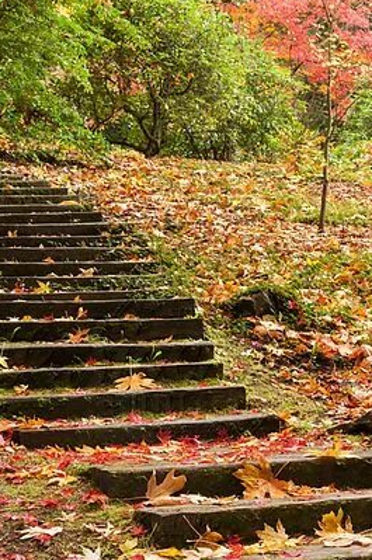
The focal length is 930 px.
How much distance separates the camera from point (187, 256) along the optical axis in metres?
8.76

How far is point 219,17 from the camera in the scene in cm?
1544

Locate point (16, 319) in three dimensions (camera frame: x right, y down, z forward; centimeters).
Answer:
(-129, 30, 702)

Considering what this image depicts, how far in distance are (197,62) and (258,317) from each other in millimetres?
7934

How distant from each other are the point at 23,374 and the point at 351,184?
8.88 metres

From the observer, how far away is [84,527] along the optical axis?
4066mm

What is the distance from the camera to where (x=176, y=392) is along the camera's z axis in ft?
19.3

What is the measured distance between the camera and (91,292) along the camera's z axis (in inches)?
297

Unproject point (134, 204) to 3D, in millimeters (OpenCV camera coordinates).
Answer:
(-595, -857, 10675)

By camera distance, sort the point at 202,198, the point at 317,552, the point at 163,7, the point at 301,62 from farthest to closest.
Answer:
the point at 301,62 → the point at 163,7 → the point at 202,198 → the point at 317,552

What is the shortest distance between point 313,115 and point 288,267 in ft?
52.9

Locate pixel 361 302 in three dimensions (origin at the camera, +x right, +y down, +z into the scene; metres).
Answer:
(1.51, 0.20, 8.03)

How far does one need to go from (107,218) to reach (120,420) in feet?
14.9

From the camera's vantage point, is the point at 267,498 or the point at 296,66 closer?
the point at 267,498

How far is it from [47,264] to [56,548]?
15.0 ft

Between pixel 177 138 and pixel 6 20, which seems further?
pixel 177 138

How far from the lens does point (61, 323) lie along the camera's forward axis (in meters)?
6.85

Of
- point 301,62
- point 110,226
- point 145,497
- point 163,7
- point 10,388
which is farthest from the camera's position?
point 301,62

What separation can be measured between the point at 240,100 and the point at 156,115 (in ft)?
5.19

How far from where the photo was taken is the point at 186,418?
560cm

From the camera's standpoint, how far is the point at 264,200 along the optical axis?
11.6 meters

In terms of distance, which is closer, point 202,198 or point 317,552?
point 317,552

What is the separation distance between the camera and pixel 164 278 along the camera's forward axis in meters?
8.05
